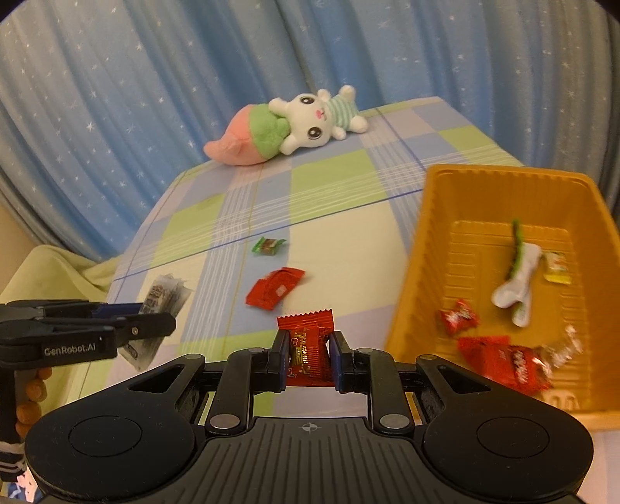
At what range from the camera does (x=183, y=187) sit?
0.72 m

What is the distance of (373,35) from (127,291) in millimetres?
825

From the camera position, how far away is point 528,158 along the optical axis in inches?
27.49

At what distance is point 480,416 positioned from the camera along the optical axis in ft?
0.17

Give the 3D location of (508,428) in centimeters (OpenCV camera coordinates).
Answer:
(4.5, 3.6, 4.6)

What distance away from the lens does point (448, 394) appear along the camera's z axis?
64mm

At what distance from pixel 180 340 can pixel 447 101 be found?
0.92m

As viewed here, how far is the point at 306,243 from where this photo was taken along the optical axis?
1.280ft

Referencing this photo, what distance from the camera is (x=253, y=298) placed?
0.33m

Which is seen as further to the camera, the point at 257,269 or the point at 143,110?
the point at 143,110

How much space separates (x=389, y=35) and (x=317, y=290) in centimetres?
68.2

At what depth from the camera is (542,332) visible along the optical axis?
197mm

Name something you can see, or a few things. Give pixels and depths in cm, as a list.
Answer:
- small red candy [306,345]: 14.0 cm
- red packet [276,289]: 33.0 cm
- green candy [268,245]: 39.5 cm

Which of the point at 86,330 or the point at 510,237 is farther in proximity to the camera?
the point at 510,237

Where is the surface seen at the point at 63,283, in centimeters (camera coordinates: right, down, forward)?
(-113.7, 6.9, 99.9)

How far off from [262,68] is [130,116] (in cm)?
46.7

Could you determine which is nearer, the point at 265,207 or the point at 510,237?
the point at 510,237

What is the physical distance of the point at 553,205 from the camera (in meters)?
0.24
